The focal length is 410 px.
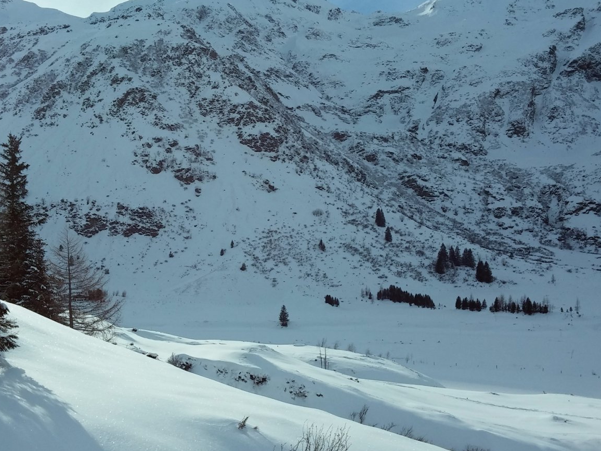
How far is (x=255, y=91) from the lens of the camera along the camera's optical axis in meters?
62.3

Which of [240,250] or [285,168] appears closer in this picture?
[240,250]

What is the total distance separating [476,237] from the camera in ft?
200

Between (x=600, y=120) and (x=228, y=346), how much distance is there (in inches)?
3791

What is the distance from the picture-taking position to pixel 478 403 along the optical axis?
47.2ft

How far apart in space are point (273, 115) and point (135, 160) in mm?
20141

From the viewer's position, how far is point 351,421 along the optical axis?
699cm

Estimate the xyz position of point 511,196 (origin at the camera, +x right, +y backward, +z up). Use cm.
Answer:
(3390, -7103, 480)

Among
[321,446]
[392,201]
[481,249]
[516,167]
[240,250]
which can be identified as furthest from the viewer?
[516,167]

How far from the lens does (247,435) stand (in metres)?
4.65

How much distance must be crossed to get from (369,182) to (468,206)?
17010mm

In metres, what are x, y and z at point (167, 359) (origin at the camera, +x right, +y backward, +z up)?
(-3.93, -11.89, -3.92)

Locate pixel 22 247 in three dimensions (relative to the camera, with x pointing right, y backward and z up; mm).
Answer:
(-10263, -14328, -822)

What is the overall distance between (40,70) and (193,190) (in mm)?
35611

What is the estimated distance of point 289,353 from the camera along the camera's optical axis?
687 inches

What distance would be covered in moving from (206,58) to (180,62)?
4.15 meters

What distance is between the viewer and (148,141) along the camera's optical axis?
4898cm

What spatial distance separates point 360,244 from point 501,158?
162ft

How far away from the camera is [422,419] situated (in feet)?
34.0

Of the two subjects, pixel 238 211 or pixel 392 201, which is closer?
pixel 238 211

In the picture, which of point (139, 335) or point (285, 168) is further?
point (285, 168)

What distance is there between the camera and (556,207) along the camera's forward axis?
68.9 metres

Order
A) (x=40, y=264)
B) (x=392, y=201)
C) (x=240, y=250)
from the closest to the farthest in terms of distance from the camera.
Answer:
(x=40, y=264) < (x=240, y=250) < (x=392, y=201)
